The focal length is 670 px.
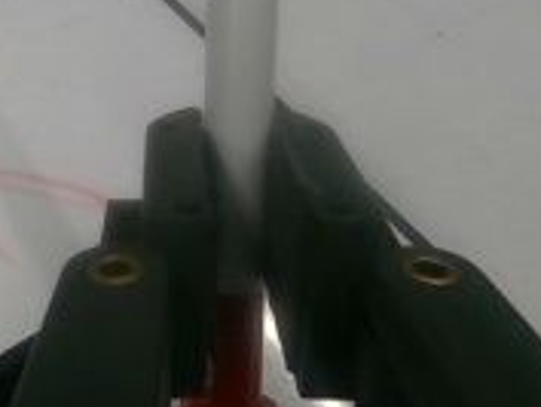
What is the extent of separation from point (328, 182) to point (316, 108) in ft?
0.343

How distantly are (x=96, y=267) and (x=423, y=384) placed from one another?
0.035 metres

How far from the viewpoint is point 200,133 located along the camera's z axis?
97 mm

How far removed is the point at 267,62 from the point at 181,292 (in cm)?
3.5

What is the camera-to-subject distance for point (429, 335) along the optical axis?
0.215ft

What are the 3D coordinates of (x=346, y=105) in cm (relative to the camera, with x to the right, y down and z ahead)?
(2.1, -2.7, 18.7)

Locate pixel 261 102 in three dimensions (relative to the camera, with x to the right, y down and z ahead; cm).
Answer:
(-0.1, -1.4, 9.4)

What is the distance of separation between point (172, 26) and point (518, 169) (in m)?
0.103

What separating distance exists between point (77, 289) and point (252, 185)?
0.120ft

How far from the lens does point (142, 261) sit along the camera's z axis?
0.238ft

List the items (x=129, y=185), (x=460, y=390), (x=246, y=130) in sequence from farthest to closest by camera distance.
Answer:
(x=129, y=185), (x=246, y=130), (x=460, y=390)

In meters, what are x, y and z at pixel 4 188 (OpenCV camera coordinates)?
(-0.064, -0.003, 0.152)

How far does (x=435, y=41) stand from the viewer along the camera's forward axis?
208 millimetres

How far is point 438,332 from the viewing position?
0.066m

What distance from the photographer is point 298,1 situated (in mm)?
213

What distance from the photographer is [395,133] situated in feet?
0.601

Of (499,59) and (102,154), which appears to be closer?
(102,154)

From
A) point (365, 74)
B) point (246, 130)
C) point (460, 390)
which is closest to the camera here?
point (460, 390)

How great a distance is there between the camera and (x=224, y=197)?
0.097m

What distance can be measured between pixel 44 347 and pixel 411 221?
12.0 centimetres

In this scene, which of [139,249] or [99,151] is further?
[99,151]

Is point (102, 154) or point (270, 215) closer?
point (270, 215)

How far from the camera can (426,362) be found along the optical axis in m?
0.064
